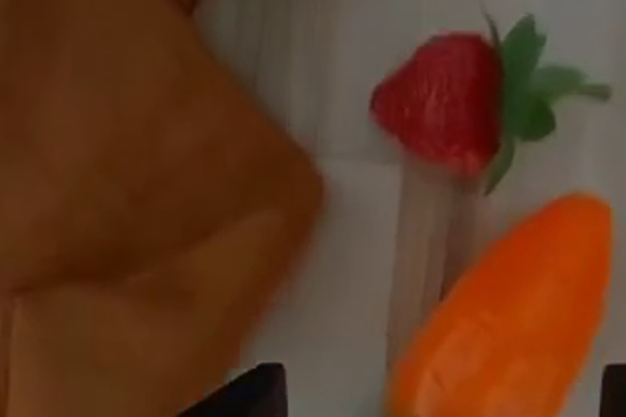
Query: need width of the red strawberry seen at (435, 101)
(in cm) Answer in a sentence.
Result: The span of the red strawberry seen at (435, 101) from edge to edge is 2.7 centimetres.
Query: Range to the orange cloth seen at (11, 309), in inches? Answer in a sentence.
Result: The range from the camera to the orange cloth seen at (11, 309) is 6.0 inches.
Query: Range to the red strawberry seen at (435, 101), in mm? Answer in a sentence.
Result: The red strawberry seen at (435, 101) is at a depth of 144 millimetres.
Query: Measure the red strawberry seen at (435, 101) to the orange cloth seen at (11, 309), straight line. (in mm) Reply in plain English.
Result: Straight-line distance, the red strawberry seen at (435, 101) to the orange cloth seen at (11, 309): 109 millimetres.
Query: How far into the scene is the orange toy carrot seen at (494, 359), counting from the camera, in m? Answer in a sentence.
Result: From the lens, the orange toy carrot seen at (494, 359) is about 0.140 metres away.
